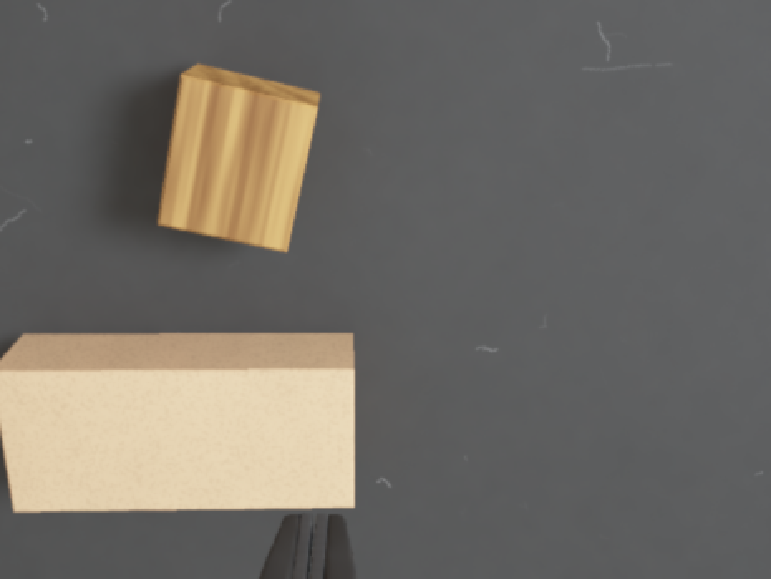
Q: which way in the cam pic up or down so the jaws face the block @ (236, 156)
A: up
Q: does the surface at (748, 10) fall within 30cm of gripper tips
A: Yep
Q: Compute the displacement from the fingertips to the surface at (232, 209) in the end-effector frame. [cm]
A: 3.0 to the left, 2.4 up, 10.9 forward
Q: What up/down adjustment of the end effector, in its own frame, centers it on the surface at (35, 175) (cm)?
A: 2.6 up
